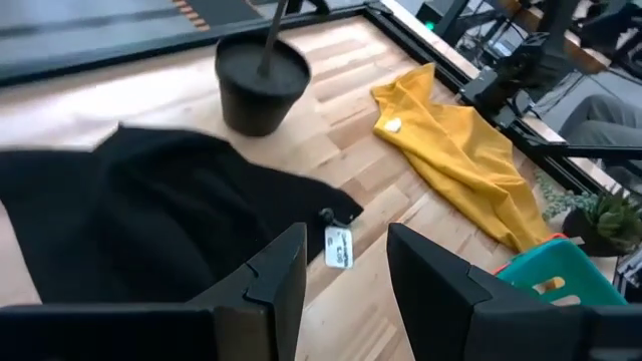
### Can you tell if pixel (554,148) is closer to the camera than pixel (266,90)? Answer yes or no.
No.

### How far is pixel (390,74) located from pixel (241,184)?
The straight-line distance between pixel (390,74) and pixel (241,184) is 44.2 cm.

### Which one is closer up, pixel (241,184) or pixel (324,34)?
Of pixel (241,184) and pixel (324,34), the shallower in depth is pixel (241,184).

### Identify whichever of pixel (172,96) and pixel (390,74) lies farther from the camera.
Of pixel (172,96) and pixel (390,74), the one with the larger depth is pixel (390,74).

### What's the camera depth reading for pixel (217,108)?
Pixel (217,108) appears at a camera distance of 46.5 cm.

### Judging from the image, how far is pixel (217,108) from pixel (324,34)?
In the real scene, pixel (217,108) and pixel (324,34) are separated by 33.5 cm, point to point.

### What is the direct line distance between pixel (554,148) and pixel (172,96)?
The estimated distance from pixel (172,96) to pixel (554,148) is 70.9 cm.

